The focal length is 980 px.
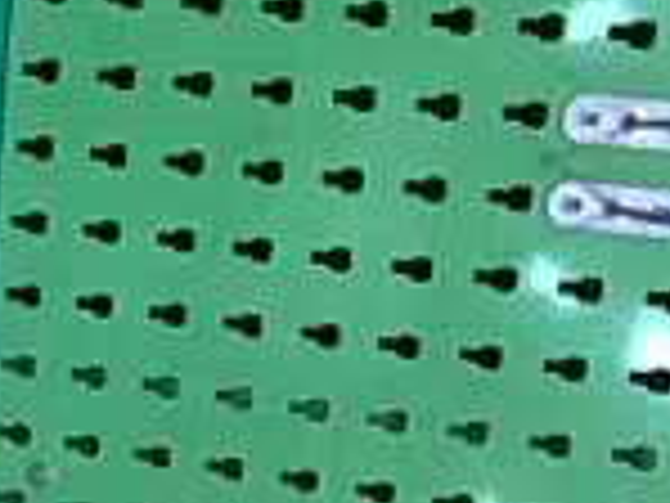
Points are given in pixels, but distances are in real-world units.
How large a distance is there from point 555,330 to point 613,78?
0.158 m

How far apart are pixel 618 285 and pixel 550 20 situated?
171 mm

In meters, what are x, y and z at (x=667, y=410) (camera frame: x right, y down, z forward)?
(0.205, 0.103, 0.677)

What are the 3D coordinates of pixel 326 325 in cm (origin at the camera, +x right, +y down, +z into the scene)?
(-0.9, 5.2, 70.0)

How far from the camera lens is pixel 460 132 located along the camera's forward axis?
25.74 inches

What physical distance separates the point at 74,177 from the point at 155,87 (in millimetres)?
82

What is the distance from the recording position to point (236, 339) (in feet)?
2.189

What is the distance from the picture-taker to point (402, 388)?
2.211 ft

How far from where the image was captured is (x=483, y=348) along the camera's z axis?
702mm

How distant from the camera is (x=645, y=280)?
666mm

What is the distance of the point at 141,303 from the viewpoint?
665 millimetres

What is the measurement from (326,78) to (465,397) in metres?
0.228

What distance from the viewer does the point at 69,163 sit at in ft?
2.142

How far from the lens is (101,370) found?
69.1cm

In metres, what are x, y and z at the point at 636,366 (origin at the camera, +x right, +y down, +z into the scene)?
(0.184, 0.074, 0.672)

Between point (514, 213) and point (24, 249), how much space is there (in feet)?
1.064

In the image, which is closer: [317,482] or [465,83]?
[465,83]

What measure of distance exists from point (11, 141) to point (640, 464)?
0.473 meters

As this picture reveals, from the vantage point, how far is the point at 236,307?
0.665 meters
